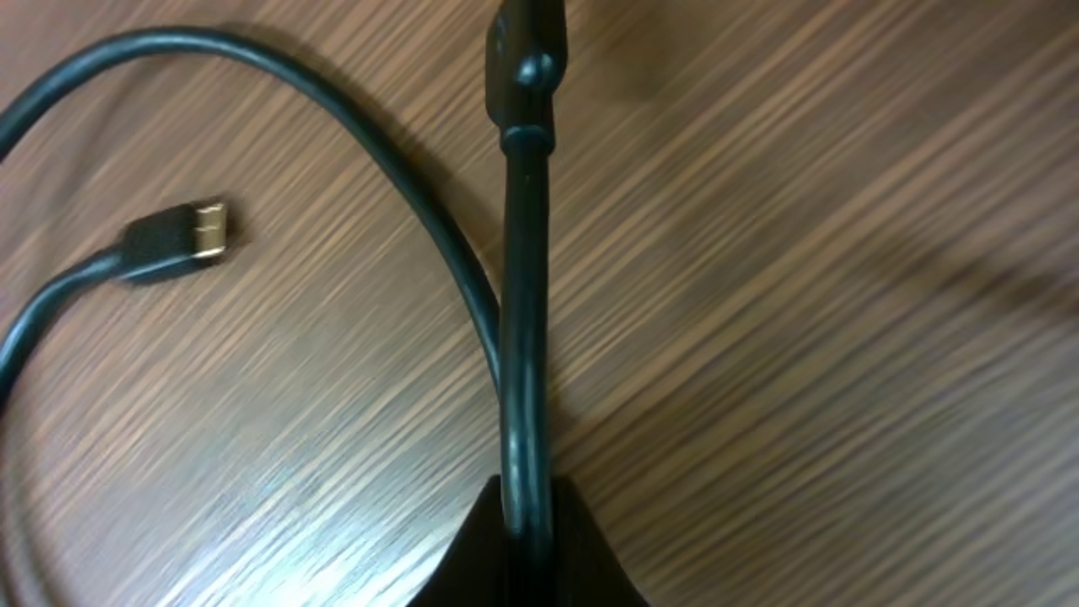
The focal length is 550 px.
**Question:** The connector width? In mm, please. Just the number.
**Answer:** 16

**Question:** The connector — how long is it? In mm, please. Just the number.
**Answer:** 27

**Question:** Looking at this photo, what's the depth of the connector? In mm, please. Just the number.
**Answer:** 124

